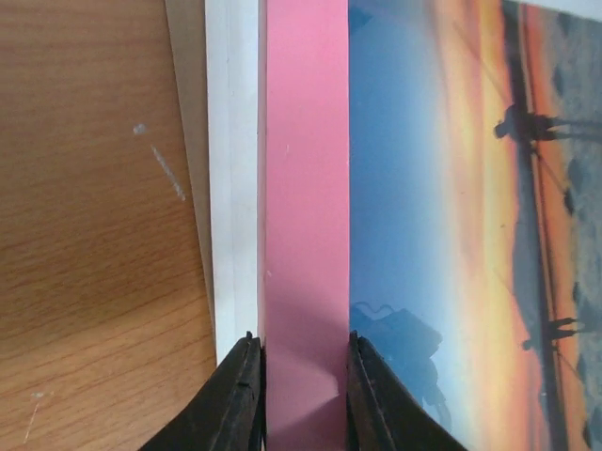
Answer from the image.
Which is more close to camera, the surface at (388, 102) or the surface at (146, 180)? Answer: The surface at (146, 180).
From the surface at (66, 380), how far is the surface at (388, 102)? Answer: 6.8 inches.
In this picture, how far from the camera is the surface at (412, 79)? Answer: 7.2 inches.
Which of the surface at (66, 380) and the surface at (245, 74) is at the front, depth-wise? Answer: The surface at (66, 380).
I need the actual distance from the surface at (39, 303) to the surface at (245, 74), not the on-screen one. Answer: 4.5 inches.
